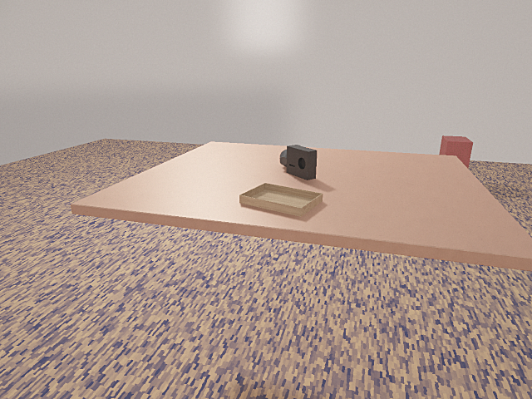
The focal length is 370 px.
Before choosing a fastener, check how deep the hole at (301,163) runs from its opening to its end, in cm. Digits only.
1.5
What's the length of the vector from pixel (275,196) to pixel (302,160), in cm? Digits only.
23.8
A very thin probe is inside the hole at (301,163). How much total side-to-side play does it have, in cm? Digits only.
3.9
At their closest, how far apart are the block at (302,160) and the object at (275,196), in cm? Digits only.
16.0
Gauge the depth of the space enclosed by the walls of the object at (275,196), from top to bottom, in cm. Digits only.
2.1
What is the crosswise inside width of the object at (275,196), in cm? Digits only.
12.9
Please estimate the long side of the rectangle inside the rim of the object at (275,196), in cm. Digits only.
18.4
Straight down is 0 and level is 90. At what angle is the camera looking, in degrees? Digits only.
70
